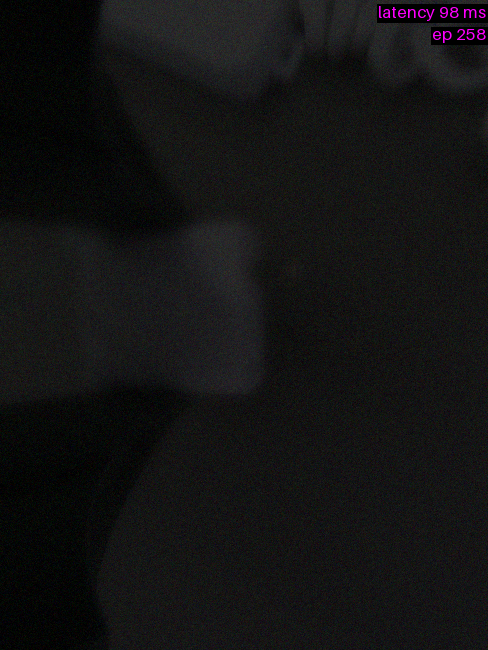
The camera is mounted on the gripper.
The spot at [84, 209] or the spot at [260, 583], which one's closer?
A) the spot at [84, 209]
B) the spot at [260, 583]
A)
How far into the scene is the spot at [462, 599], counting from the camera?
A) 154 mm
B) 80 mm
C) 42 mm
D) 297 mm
A)
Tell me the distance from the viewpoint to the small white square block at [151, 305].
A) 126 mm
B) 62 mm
A)
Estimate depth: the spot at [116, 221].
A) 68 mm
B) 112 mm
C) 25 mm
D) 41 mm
B)
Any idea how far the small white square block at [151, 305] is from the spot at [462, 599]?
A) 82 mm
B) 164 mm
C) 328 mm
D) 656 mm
B)
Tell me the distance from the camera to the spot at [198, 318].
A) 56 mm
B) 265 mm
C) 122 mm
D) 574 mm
C)
